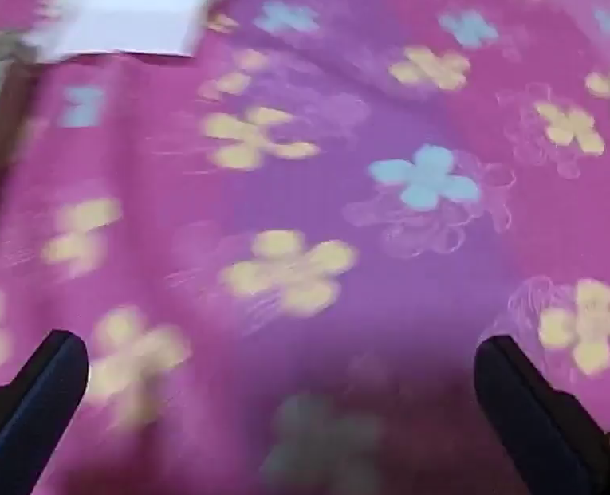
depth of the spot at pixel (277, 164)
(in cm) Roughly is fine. 21
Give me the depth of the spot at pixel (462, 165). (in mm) 206
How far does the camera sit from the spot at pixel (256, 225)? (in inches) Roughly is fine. 8
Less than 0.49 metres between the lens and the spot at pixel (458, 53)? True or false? True
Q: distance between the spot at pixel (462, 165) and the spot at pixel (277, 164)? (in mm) 82
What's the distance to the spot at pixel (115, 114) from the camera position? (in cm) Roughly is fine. 22
